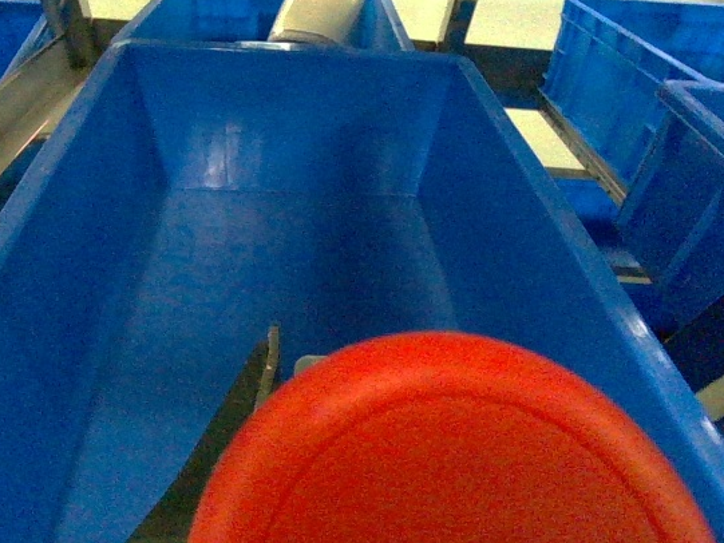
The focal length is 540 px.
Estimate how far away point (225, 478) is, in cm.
6.5
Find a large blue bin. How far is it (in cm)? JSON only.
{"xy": [43, 242], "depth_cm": 33.2}
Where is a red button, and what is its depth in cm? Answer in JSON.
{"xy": [457, 450], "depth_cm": 9.1}
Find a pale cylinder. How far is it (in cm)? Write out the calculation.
Position in the image: (317, 7)
Opposite edges: (281, 5), (360, 9)
Size in the image = √((360 - 281)² + (9 - 5)²) = 79 px
Real size ≈ 12.2 cm
Distance from the camera = focal length × real size / size in the image = 540 × 12.2 / 79 = 83.4 cm
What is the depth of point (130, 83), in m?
0.518
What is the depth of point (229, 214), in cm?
59.5
